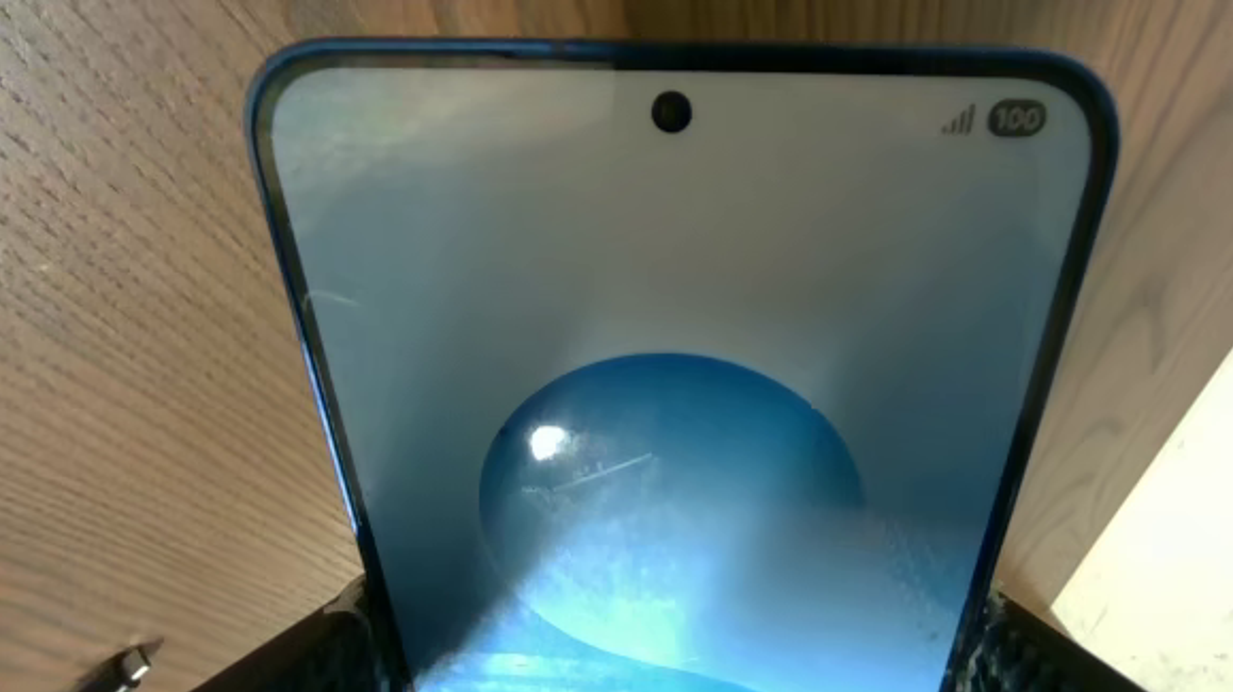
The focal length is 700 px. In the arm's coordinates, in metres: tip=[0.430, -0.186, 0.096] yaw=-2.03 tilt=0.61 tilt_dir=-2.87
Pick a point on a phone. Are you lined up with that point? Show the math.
Phone: pixel (682, 269)
Spot straight below the gripper: (673, 629)
Offset right in the image ≈ 0.007 m
Offset up in the image ≈ 0.051 m
Image right, in the arm's axes = (cos(yaw), sin(yaw)) = (cos(-2.03), sin(-2.03)) = (-0.443, -0.896)
Image up, in the arm's axes = (-sin(yaw), cos(yaw)) = (0.896, -0.443)
Move = offset right × image right + offset up × image up = 0.007 × (-0.443, -0.896) + 0.051 × (0.896, -0.443) = (0.043, -0.029) m
New position = tip + move = (0.430, -0.186) + (0.043, -0.029) = (0.473, -0.215) m
Length of the move = √(0.043² + (-0.029)²) = 0.052 m
Lined up (within 0.02 m)? 0.052 ≥ 0.02, so no
